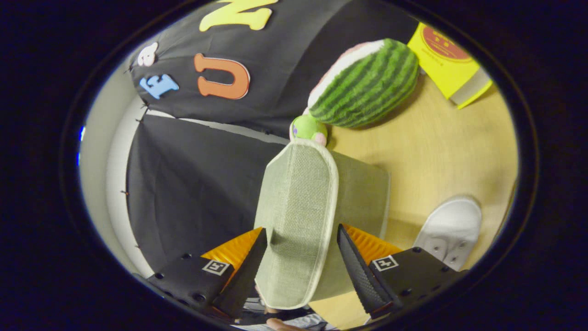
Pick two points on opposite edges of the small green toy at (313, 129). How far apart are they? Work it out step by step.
True size ≈ 11.1 cm
Edges: (290, 126), (327, 132)
Size in pixels = √((327 − 290)² + (132 − 126)²) = 37 px
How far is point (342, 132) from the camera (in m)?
0.388
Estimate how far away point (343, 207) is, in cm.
14.9
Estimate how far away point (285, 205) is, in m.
0.126
